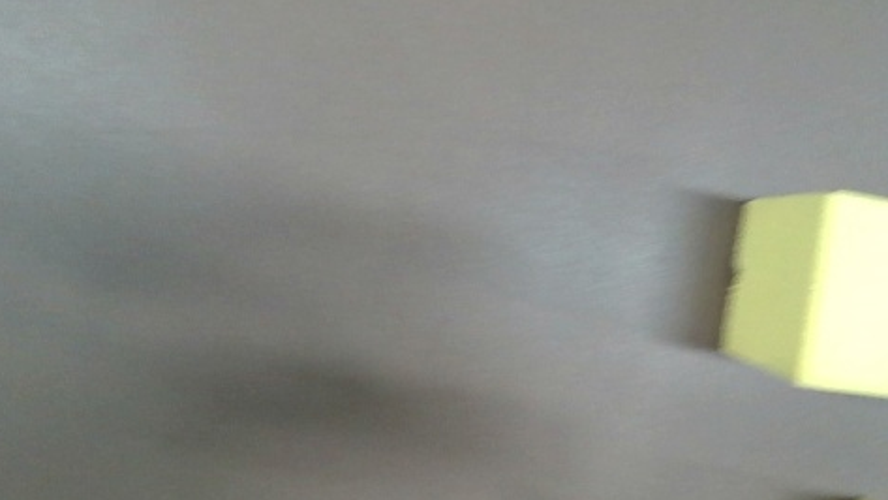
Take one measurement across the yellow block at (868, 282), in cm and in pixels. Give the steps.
True span ≈ 6.1 cm
Opposite edges: (851, 392), (883, 197)
Apparent span = √((883 − 851)² + (392 − 197)²) = 198 px
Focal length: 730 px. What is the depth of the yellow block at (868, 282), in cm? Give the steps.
Distance = focal length × true span / apparent span = 730 × 6.1 / 198 = 22.5 cm
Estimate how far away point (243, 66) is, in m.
0.263
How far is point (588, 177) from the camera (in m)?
0.273
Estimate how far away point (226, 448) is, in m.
0.268
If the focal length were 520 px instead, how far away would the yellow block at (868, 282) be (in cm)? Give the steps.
Distance = focal length × true span / apparent span = 520 × 6.1 / 198 = 16.0 cm
